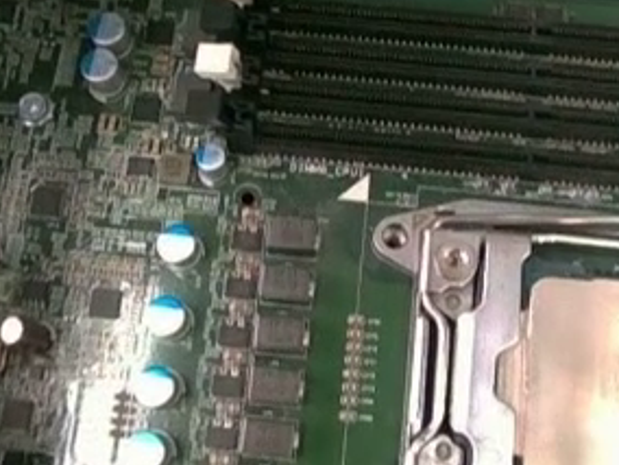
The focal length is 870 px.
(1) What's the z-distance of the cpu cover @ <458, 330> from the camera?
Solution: About 0.174 m.
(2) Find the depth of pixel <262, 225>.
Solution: About 0.185 m.
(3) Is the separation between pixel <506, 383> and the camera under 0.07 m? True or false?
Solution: False.
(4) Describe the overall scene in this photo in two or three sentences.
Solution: The photo is a close view of a green circuit board crowded with small electronic components. Long dark slots run across the top right, and a metal frame holding a flat, pale metallic plate sits at the lower right. Several round capacitors with blue and silver tops are spread over the left side.
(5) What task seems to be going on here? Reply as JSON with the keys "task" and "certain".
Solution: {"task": "inspecting or working on a computer motherboard", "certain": false}
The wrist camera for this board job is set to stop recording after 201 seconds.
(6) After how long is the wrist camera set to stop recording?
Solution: 201 seconds
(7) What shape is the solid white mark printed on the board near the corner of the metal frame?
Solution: The white mark is a triangle.
